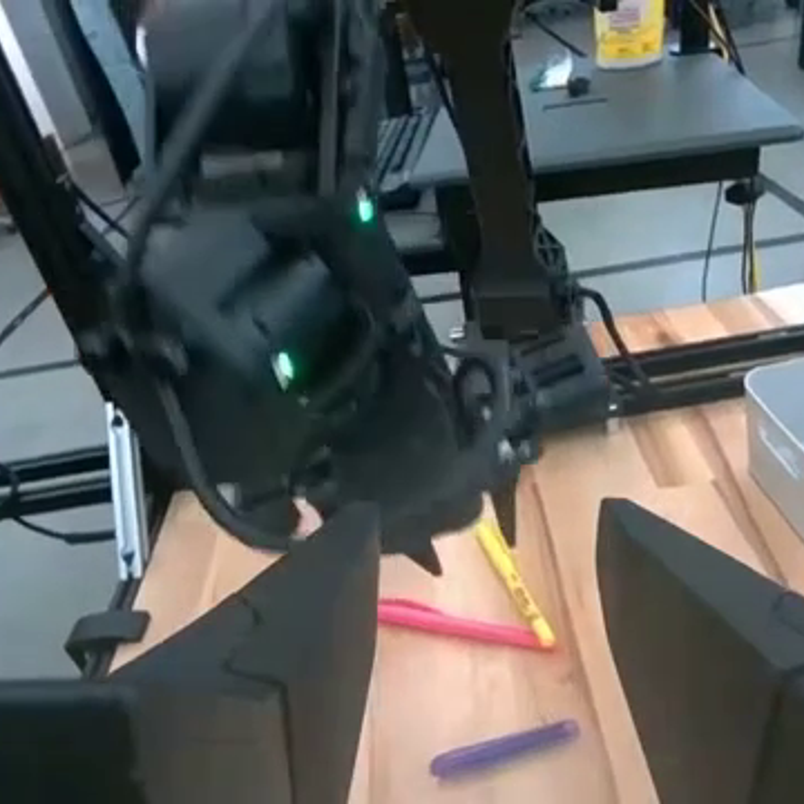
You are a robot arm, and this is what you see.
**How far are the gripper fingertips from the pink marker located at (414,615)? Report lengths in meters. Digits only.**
0.418

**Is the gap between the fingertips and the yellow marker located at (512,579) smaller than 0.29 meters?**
no

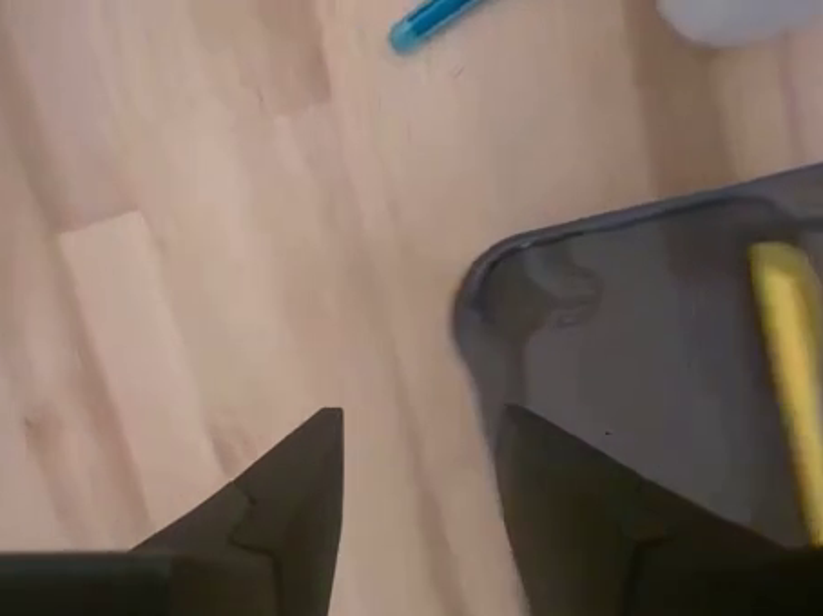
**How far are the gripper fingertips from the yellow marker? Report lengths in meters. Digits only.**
0.174

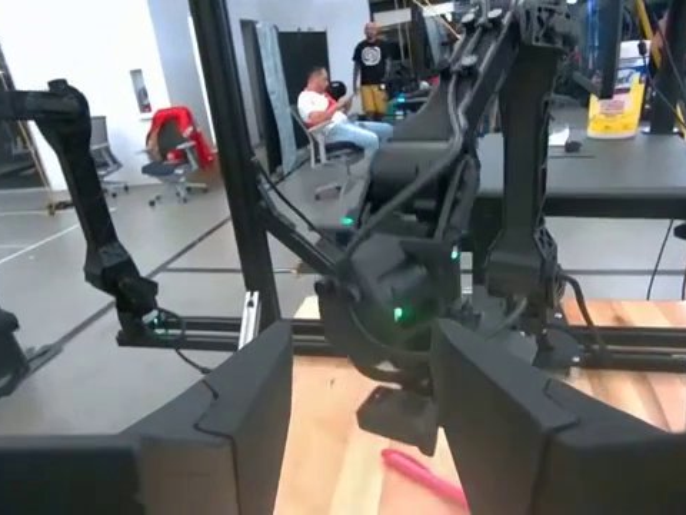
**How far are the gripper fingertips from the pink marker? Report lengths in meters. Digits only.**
0.426

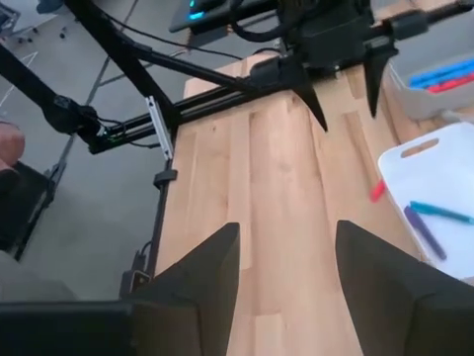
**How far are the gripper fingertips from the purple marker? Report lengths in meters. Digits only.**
0.425

